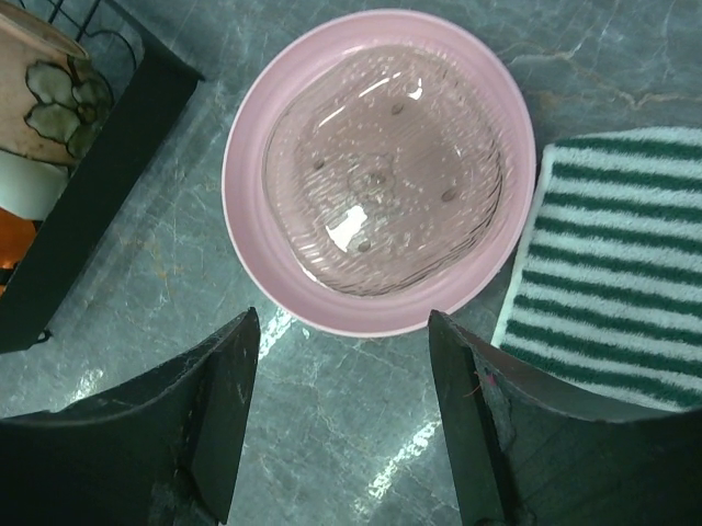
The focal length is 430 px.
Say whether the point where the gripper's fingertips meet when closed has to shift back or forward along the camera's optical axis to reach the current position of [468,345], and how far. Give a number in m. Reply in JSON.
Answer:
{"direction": "back", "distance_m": 0.042}

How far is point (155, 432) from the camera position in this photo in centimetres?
6.9

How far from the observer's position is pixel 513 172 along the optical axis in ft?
0.781

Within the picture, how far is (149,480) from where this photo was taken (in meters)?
0.067

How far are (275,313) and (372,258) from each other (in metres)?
0.087

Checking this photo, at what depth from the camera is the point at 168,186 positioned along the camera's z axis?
346mm

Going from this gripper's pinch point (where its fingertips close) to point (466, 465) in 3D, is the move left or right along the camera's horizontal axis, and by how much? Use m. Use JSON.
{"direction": "right", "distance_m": 0.031}

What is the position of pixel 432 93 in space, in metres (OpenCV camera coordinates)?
(0.052, -0.105, 0.264)

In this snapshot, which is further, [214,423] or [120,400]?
[214,423]

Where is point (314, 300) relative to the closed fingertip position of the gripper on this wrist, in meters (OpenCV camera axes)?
(-0.021, 0.004, 0.134)

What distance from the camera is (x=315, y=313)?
27.6 centimetres

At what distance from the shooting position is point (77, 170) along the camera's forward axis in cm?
27.9

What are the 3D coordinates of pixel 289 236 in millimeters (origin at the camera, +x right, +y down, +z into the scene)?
(-42, -19, 298)

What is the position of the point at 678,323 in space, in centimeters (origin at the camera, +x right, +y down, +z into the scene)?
(17.2, 3.1, 22.1)

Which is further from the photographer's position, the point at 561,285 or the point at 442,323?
the point at 561,285

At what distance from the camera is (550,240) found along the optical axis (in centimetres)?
24.5

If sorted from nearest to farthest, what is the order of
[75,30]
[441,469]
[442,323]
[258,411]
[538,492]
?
[538,492] < [442,323] < [441,469] < [258,411] < [75,30]

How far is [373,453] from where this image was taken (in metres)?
0.290

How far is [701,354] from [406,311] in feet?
0.496

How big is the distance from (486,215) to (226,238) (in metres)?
0.191

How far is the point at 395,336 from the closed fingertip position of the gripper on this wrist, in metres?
0.142

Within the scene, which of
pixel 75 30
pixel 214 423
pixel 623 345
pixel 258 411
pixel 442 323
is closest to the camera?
pixel 214 423

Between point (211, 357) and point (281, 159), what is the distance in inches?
8.63

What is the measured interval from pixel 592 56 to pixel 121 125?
295 millimetres

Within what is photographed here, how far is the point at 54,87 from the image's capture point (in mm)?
267

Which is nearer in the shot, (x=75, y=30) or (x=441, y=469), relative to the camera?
(x=441, y=469)

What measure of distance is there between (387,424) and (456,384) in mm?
190
